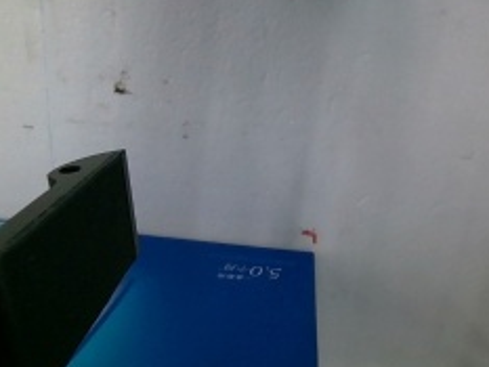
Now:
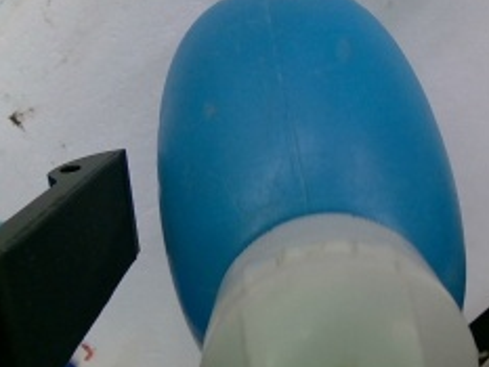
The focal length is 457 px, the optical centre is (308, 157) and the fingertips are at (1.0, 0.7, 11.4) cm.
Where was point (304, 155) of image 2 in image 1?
out of view
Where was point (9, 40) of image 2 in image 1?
[69, 32]
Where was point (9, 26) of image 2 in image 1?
[60, 21]
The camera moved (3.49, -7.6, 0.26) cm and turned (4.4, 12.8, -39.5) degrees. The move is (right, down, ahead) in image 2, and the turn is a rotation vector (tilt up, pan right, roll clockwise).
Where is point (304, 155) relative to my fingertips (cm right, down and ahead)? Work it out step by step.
Match in image 1: out of view, so can't triangulate
Depth by eye ≈ 8.5 cm
Right of the camera = (x − centre x) × depth / focal length = (304 − 308) × 8.5 / 457 = -0.1 cm
Down from the camera = (y − centre y) × depth / focal length = (155 − 157) × 8.5 / 457 = 0.0 cm
From the fingertips = (right, down, depth) − fingertips = (-0.1, 0.0, 8.5) − (1.0, 0.7, 11.4) = (-1.1, -0.7, -2.9) cm
Between the fingers? maybe
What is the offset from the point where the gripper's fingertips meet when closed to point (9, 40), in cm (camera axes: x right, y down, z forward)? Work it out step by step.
Match in image 1: (69, 32)
Lens distortion: small
Without the rotation = (69, 32) rotated by (-4.4, -12.8, 39.5) degrees = (84, -115)
Parallax in y = -115 − 40 = -155 px
Pixels from centre = -115 − 157 = -272 px
Depth = (focal length × move down − pixels from centre × move ahead) / parallax = (457 × (-7.6) − (-272) × 0.26) / (-155) = (-3473.2 − (-70.72)) / (-155) = -3402.48 / (-155) = 22.0 cm
Right of the camera ≈ -14.6 cm
Down from the camera ≈ -5.7 cm
From the fingertips = (right, down, depth) − fingertips = (-14.6, -5.7, 22.0) − (1.0, 0.7, 11.4) = (-15.6, -6.4, 10.6) cm
Between the fingers? no
